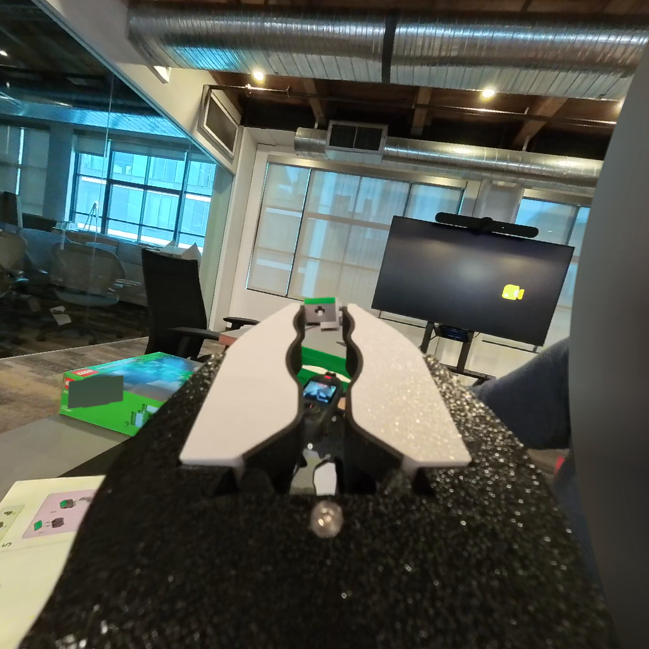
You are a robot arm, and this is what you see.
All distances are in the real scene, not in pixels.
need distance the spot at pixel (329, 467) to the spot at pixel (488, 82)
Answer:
2.87 m.
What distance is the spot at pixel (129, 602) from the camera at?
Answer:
0.04 m.
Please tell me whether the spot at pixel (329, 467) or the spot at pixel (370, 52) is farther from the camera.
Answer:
The spot at pixel (370, 52).
